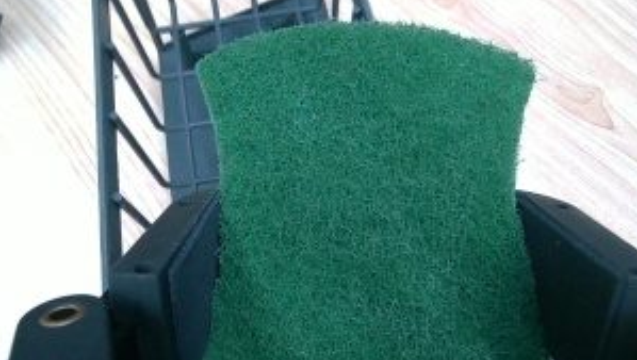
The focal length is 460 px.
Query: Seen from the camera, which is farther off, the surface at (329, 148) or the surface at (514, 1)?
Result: The surface at (514, 1) is more distant.
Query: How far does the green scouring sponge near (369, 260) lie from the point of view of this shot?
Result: The depth is 8.1 cm.
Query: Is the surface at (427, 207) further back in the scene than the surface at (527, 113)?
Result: nope
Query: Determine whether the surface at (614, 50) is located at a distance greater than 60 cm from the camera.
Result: nope
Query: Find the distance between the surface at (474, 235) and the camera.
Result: It's about 8.3 cm away.
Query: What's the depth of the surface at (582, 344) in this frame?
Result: About 7.1 cm from the camera.
